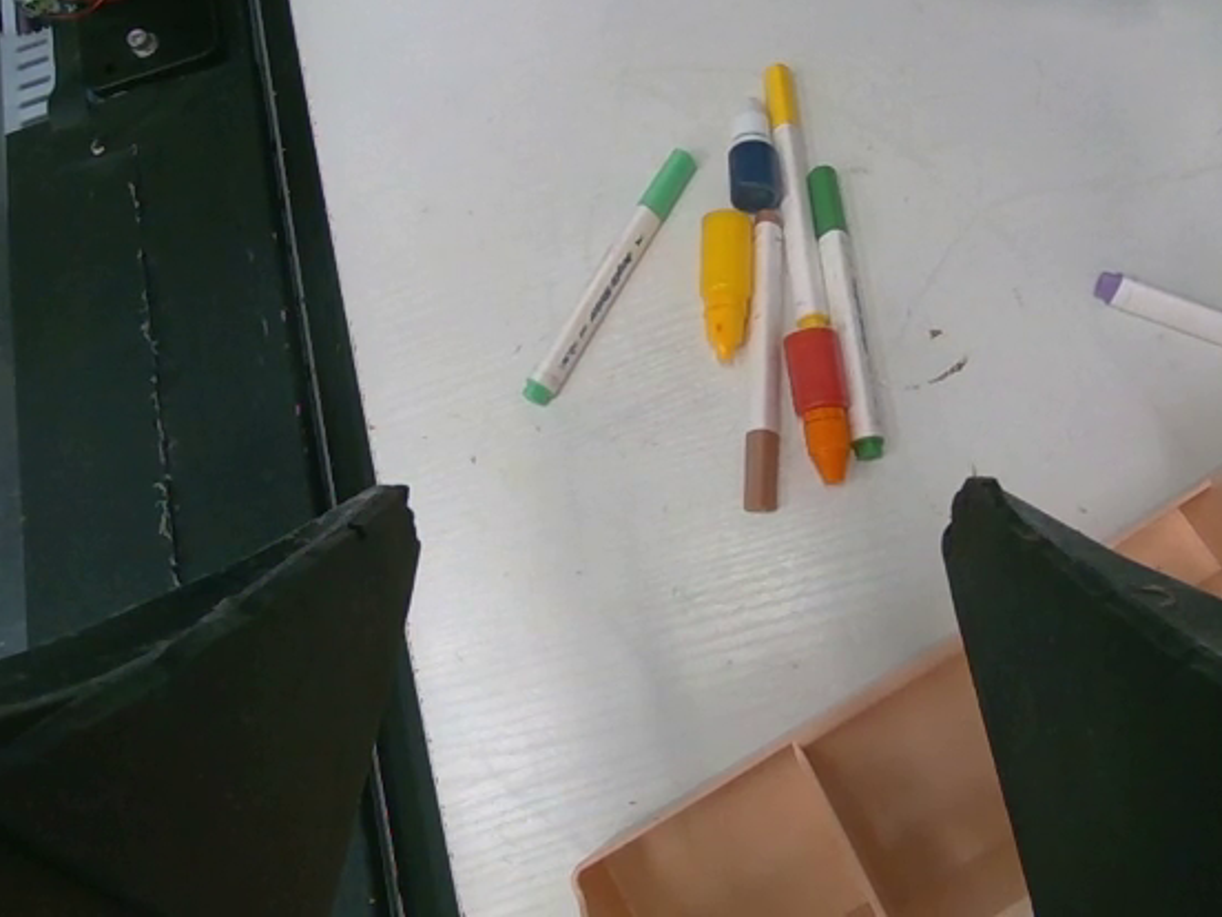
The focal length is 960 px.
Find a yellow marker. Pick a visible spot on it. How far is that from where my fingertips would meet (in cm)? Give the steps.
Where the fingertips would meet: pixel (680, 509), depth ≈ 14.9 cm
Yellow marker: pixel (729, 224), depth ≈ 38.8 cm
Ahead = object depth − fingertip depth = 38.8 − 14.9 = 23.9 cm
Right of the fingertips ≈ 1.8 cm
Down from the fingertips ≈ -8.6 cm
Distance = √(ahead² + right² + down²) = √(23.9² + 1.8² + (-8.6)²) = 25.5 cm
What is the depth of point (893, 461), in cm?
37.3
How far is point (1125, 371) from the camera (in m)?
0.373
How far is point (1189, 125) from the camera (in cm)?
39.8
